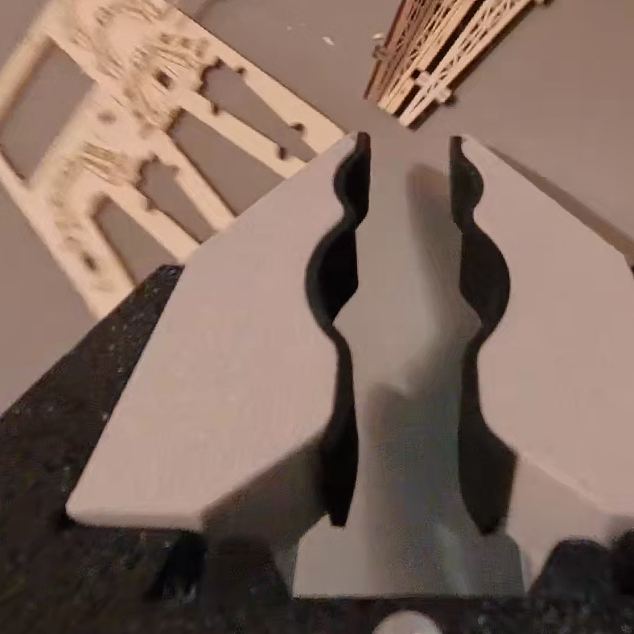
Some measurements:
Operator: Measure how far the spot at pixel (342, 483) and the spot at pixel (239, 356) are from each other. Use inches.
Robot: I get 0.8 in.
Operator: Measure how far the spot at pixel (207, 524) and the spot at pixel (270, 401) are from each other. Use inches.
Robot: I get 0.6 in.
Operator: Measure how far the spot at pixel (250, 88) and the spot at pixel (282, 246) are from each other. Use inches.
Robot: I get 4.2 in.
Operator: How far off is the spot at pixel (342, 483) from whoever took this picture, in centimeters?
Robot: That's 8.1 cm.
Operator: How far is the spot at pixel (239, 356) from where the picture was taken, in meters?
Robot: Estimated at 0.085 m.
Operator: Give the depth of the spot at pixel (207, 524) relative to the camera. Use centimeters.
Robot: 7.0 cm, roughly.
